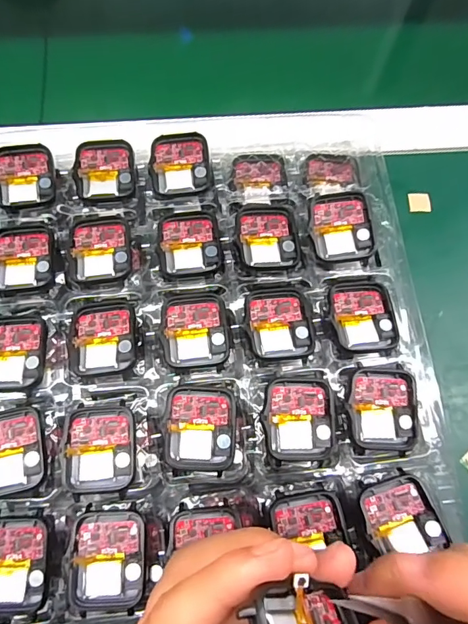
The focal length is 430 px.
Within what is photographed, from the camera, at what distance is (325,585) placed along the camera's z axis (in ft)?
0.48

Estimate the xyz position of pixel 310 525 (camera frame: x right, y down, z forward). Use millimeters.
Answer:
(39, 109, 216)

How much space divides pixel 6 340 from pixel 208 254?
126 millimetres

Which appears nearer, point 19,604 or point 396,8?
point 19,604

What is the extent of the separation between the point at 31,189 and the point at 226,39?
30.76 inches

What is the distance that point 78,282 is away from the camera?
0.828 feet

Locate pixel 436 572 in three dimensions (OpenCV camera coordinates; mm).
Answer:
(63, 82, 134)

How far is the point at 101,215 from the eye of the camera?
10.52 inches

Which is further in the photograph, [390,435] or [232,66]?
[232,66]

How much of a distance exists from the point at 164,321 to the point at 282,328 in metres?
0.07

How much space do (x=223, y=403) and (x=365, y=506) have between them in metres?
0.09

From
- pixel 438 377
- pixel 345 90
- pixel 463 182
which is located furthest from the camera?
pixel 345 90

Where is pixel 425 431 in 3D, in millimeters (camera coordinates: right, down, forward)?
(109, 69, 248)

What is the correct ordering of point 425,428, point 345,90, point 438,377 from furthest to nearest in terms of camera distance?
point 345,90
point 438,377
point 425,428

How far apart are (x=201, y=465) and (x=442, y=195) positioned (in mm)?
266

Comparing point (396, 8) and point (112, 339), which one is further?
point (396, 8)

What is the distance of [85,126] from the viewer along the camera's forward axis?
11.10 inches

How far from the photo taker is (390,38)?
29.34 inches

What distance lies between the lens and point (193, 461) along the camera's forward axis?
221 mm

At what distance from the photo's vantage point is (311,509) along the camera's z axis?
0.22 m

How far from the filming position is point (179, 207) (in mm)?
282

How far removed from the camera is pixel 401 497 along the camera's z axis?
0.737 feet

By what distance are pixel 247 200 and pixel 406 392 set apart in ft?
0.50
